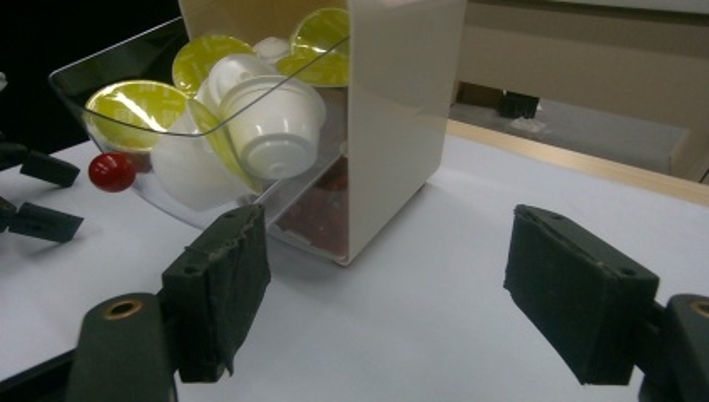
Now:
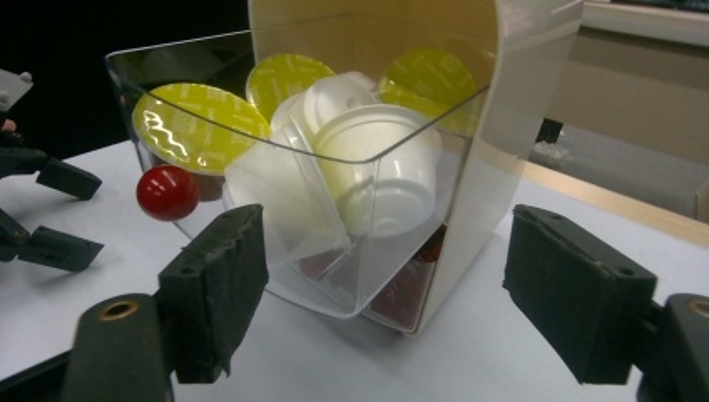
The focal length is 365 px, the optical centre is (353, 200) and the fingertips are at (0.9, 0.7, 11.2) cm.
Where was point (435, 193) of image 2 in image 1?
[318, 140]
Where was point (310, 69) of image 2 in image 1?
[224, 46]
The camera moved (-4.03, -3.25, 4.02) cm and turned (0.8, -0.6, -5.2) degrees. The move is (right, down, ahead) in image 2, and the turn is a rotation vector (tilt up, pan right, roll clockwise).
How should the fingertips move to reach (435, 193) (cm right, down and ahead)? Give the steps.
Same point in image 1: (318, 140)
Lens distortion: small
Without the rotation = (318, 140) rotated by (-0.8, 0.6, 5.2) degrees = (327, 143)
Disparity in x = 327 - 435 = -108 px
Pixels from centre = 327 - 353 = -26 px
Depth = (focal length × move right - pixels from centre × move ahead) / disparity = (365 × (-4.03) - (-26) × 4.02) / (-108) = (-1470.95 - (-104.52)) / (-108) = -1366.43 / (-108) = 12.7 cm
Right of the camera = (x - centre x) × depth / focal length = (435 - 353) × 12.7 / 365 = 2.9 cm
Down from the camera = (y - centre y) × depth / focal length = (193 - 200) × 12.7 / 365 = -0.2 cm
From the fingertips = (right, down, depth) - fingertips = (2.9, -0.2, 12.7) - (0.9, 0.7, 11.2) = (2.0, -0.9, 1.5) cm
Is that point where the fingertips would close? no
